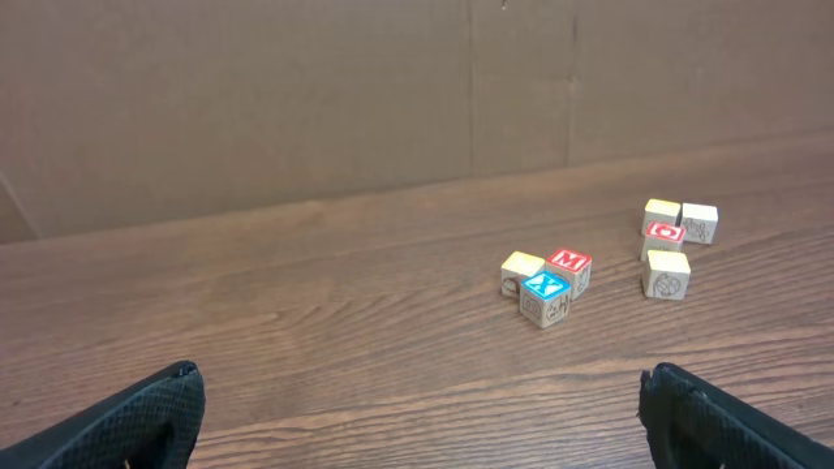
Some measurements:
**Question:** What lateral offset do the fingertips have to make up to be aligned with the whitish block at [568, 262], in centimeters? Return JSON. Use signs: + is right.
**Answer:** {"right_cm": 13.2}

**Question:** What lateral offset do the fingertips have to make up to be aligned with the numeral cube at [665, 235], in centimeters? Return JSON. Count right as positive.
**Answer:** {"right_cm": 23.1}

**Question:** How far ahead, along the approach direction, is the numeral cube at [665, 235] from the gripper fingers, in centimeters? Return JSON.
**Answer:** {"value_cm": 28.5}

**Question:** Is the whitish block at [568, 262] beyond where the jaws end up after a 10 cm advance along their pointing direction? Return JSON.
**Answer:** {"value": true}

